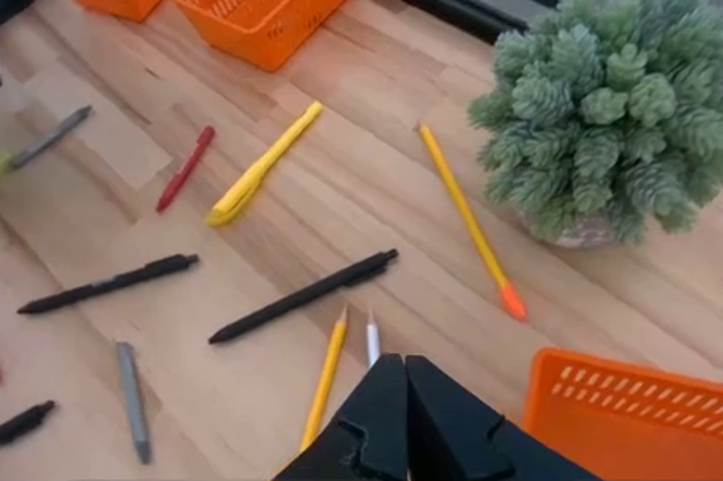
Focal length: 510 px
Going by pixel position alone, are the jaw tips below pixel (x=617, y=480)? No.
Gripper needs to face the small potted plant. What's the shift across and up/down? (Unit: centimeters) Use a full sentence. To center the small potted plant on the tool axis, the gripper moves 10.7 centimetres to the right and 4.9 centimetres up.
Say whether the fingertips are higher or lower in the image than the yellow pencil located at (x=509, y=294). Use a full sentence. In the image, the fingertips appear lower than the yellow pencil located at (x=509, y=294).
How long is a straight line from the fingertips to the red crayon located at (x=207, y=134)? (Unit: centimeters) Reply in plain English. Distance from the fingertips to the red crayon located at (x=207, y=134): 38.4 centimetres.
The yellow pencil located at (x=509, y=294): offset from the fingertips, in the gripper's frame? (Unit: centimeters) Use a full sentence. In the tool frame, the offset from the fingertips to the yellow pencil located at (x=509, y=294) is 8.7 centimetres to the right, 6.7 centimetres down and 21.8 centimetres forward.
